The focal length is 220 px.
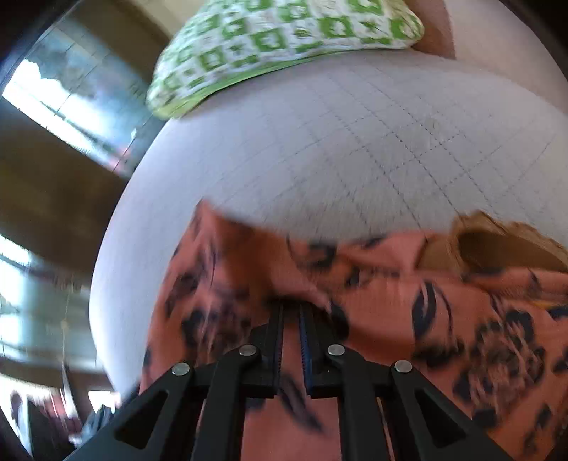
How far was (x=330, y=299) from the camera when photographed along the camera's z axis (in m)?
0.10

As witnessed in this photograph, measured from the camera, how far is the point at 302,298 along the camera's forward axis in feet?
0.33

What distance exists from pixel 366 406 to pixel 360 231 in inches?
3.97

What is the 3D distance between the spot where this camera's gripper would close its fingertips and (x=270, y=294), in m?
0.03

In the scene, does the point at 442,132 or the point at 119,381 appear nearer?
the point at 442,132

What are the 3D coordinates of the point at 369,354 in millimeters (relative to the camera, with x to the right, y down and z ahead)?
(36, 47, 85)

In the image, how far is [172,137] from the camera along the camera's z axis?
1.047ft

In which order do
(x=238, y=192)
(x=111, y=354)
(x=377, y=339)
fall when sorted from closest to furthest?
(x=377, y=339) → (x=238, y=192) → (x=111, y=354)

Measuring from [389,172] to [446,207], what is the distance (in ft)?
0.15

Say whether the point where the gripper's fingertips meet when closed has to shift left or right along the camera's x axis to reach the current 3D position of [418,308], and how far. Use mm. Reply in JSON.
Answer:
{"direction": "right", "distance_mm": 52}

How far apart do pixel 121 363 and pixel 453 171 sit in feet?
1.36

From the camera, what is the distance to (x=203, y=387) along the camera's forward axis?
2.40 inches

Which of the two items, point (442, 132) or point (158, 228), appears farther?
point (158, 228)

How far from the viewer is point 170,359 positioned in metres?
0.11

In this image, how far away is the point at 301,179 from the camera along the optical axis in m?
0.16

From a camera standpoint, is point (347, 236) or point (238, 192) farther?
point (238, 192)

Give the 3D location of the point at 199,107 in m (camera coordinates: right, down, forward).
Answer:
(-0.154, -0.249, 0.310)

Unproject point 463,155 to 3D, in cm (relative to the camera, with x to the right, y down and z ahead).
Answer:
(12.7, -6.7, 10.9)

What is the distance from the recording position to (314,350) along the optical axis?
0.242 feet

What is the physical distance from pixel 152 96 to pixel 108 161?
0.56m

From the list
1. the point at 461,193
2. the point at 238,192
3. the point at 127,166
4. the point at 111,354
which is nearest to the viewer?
the point at 461,193

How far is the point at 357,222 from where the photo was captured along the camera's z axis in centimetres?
13.2

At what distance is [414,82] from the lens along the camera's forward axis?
5.63 inches

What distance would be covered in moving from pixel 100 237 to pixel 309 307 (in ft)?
3.17

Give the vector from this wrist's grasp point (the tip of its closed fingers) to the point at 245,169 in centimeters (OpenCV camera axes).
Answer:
(-3.9, -10.9, 6.3)

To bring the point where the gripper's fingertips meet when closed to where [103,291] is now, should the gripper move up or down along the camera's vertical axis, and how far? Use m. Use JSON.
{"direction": "down", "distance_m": 0.039}

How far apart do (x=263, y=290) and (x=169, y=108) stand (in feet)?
1.36
